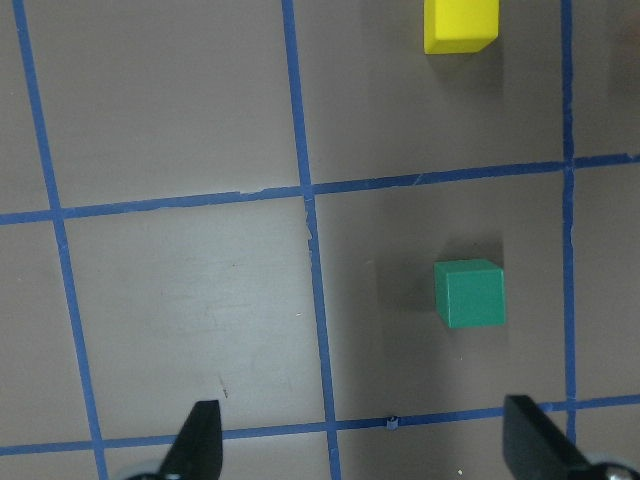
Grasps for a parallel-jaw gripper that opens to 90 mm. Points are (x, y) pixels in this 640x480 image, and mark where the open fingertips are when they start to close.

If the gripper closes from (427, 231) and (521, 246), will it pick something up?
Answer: No

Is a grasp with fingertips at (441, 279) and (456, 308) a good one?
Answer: No

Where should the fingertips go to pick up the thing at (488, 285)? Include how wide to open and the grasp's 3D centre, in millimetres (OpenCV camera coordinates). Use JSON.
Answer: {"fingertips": [[438, 252], [492, 328]], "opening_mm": 88, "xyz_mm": [131, 45, 425]}

